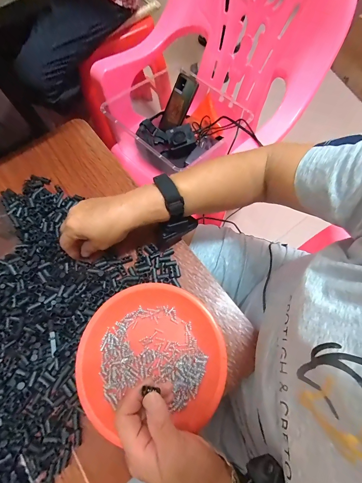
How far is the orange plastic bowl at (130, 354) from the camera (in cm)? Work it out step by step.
Edge pixels: (119, 292), (119, 447)
True span across the view: about 21.4 cm
Span in the image = 447 - 292 = 155 px
Focal length: about 240 px
Distance from the camera = focal length * true span / span in the image = 240 * 21.4 / 155 = 33.1 cm
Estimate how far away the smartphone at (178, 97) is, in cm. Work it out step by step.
Edge pixels: (186, 72), (162, 130)
True span across the view: about 19.3 cm
Span in the image = sqrt((186 - 162)^2 + (130 - 72)^2) = 63 px
Distance from the camera = focal length * true span / span in the image = 240 * 19.3 / 63 = 73.5 cm
